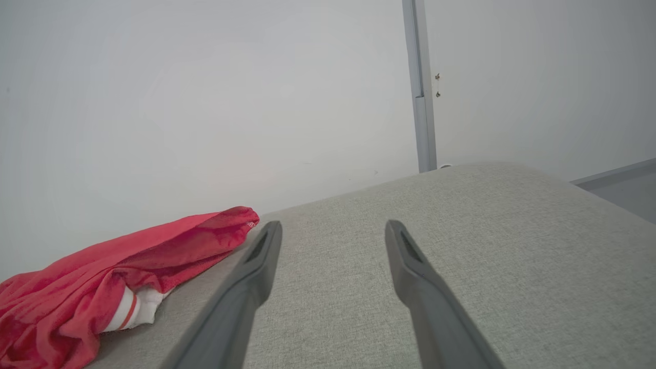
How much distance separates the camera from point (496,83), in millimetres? 588
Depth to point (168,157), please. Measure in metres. 0.530
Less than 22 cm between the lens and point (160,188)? nope
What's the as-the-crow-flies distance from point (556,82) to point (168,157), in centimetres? 92.2
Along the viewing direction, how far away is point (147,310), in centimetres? 26.3
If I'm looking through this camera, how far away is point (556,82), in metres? 0.599
